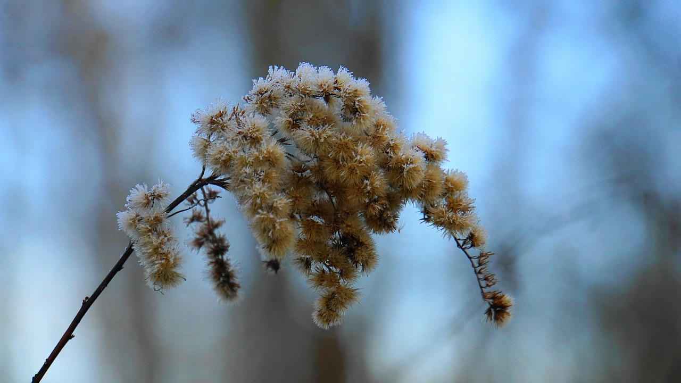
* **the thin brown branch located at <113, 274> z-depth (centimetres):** 10.2
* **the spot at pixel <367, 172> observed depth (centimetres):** 9.8
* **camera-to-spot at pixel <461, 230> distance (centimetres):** 10.1
